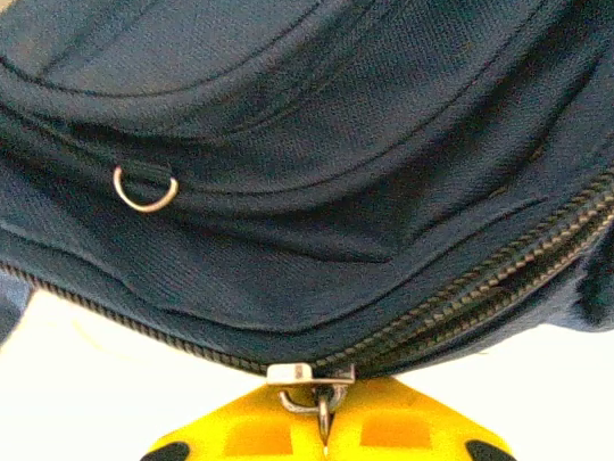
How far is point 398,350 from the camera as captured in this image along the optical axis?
84 mm

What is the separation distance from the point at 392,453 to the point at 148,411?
0.15m

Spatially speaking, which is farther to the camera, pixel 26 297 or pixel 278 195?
pixel 26 297

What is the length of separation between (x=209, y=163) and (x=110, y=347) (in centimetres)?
11.5

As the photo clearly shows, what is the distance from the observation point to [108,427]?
0.18 m

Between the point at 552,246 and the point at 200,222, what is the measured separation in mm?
76

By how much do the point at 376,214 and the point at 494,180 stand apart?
2.7 cm

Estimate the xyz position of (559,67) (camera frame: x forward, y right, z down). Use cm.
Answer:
(9.2, 5.4, -3.5)

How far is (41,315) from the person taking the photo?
0.18 meters

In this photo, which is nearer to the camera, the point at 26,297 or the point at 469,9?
the point at 469,9

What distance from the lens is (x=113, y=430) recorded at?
0.599 ft

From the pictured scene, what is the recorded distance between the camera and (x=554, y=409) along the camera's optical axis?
0.17 m

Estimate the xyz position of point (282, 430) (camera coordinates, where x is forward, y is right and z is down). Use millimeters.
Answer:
(71, -4, 32)

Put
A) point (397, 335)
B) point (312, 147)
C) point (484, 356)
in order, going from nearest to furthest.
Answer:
point (397, 335) → point (312, 147) → point (484, 356)

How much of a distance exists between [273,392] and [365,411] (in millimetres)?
17

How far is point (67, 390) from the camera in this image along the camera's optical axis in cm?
18.4

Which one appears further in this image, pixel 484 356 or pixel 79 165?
pixel 484 356

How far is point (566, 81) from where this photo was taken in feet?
0.30

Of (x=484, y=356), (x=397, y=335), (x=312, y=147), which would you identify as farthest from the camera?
(x=484, y=356)

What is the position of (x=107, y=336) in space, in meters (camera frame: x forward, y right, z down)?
(0.182, -0.081, 0.043)

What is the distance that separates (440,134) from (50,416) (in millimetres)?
188

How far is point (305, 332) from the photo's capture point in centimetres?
8.5

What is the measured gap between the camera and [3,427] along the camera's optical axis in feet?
0.61
